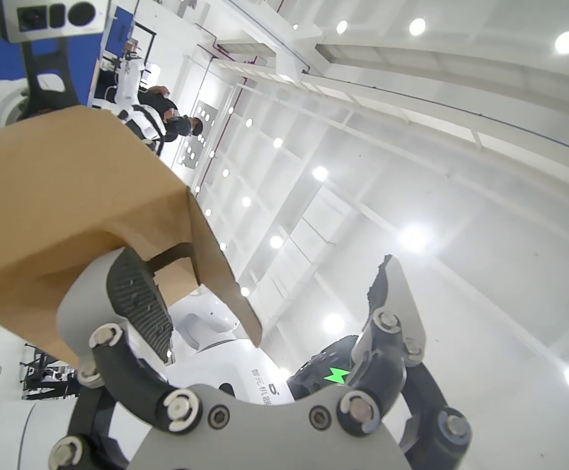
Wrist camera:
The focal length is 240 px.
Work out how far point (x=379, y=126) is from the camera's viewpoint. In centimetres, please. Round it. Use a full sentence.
Along the camera's viewing axis, point (x=379, y=126) is 422 cm out.

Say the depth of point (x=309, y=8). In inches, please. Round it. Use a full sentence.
Point (x=309, y=8) has a depth from the camera of 201 in.

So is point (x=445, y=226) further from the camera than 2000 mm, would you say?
Yes.

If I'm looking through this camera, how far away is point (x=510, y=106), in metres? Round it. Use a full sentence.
Point (x=510, y=106) lies at roughly 2.79 m from the camera.

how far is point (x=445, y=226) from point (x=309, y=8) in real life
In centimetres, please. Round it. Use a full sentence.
A straight line from point (x=309, y=8) to point (x=445, y=226) would be 529 cm long.

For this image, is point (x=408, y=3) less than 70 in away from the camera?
No.

